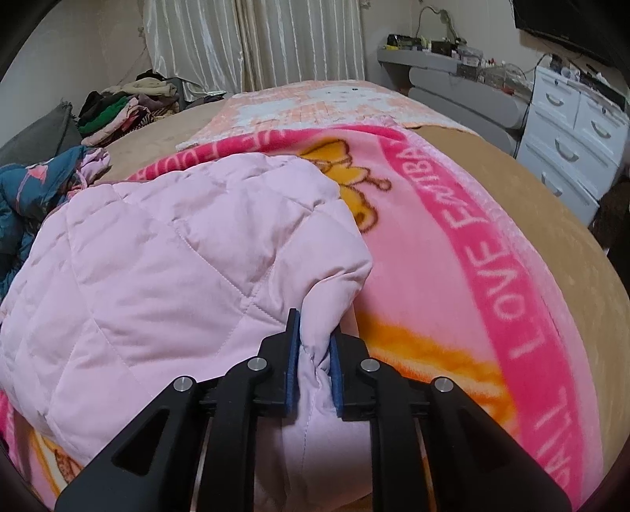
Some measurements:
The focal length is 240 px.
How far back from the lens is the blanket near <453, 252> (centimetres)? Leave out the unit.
20.7
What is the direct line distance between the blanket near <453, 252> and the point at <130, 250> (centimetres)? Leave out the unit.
26.8
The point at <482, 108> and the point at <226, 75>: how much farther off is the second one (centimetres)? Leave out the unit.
83.8
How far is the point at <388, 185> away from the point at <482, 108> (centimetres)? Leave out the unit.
128.8
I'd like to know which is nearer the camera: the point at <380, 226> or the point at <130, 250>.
point at <130, 250>
